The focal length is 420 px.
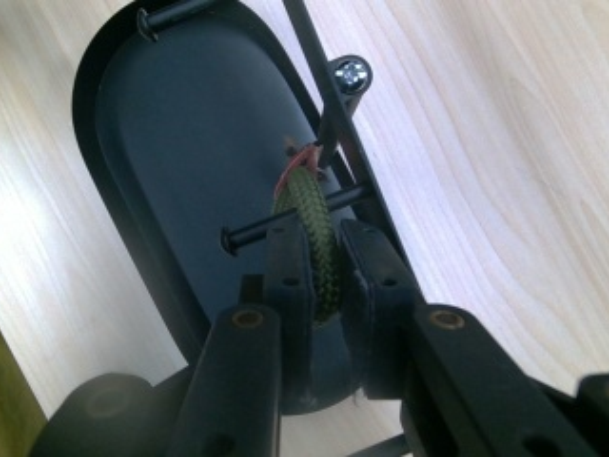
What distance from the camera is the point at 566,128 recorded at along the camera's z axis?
0.299m

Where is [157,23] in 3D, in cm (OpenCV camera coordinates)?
(-10.4, -14.4, 28.5)

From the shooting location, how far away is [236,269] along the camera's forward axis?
11.80 inches

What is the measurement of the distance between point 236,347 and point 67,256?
28.9 cm

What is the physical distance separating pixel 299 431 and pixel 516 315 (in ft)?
0.590

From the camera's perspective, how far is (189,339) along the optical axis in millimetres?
299

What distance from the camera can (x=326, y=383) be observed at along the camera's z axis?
30.0 cm

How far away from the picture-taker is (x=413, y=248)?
0.303 m

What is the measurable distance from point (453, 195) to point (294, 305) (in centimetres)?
25.3

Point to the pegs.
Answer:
[263, 229]

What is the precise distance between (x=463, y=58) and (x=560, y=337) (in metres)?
0.213

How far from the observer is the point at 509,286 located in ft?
0.998

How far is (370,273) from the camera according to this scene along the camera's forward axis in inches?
3.16

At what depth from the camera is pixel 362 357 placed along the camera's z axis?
3.17 inches

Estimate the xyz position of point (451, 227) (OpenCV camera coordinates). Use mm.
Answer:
(106, -1, 302)
